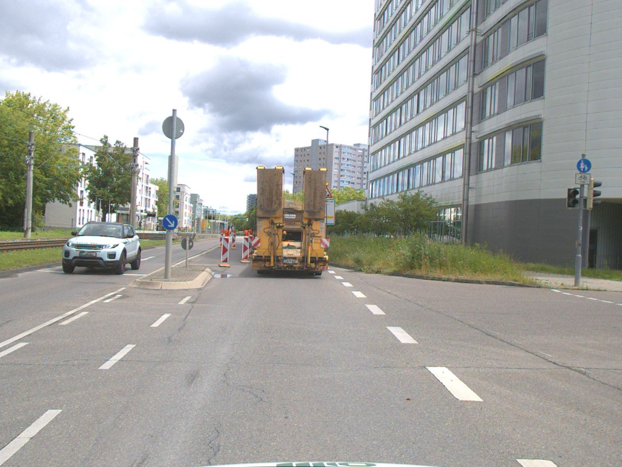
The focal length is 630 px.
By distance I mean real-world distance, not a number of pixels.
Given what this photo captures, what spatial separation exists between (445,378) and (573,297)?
411 inches

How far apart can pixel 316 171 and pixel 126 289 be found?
24.4 ft

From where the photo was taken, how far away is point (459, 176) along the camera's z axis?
45.7 m

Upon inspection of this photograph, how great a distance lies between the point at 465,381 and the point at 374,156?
7227cm

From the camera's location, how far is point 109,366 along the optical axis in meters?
6.90

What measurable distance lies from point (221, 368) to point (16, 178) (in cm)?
7141

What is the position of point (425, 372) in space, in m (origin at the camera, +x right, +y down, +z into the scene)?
(1.28, 1.48, 7.07)

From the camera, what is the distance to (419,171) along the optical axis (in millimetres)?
56635

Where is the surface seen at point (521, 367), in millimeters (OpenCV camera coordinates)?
(2478, 1504, 7469)

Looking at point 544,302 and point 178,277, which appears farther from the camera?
point 178,277

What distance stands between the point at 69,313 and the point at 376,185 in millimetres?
66961

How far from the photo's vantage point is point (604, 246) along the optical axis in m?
33.8

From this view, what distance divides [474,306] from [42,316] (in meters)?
8.64

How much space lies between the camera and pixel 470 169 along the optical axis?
4336 centimetres

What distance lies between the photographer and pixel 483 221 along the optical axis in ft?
135

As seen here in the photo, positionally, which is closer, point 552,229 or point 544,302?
point 544,302

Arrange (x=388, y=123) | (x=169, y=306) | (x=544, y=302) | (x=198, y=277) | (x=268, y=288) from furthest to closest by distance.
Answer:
(x=388, y=123)
(x=198, y=277)
(x=268, y=288)
(x=544, y=302)
(x=169, y=306)

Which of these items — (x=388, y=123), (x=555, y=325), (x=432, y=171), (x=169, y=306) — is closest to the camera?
(x=555, y=325)

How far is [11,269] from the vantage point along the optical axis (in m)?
18.7

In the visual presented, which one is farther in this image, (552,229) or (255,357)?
(552,229)

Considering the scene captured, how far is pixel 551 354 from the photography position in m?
8.36

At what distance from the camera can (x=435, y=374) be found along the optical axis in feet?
22.8

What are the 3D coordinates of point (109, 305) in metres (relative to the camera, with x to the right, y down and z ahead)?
(-3.94, 1.34, 12.14)
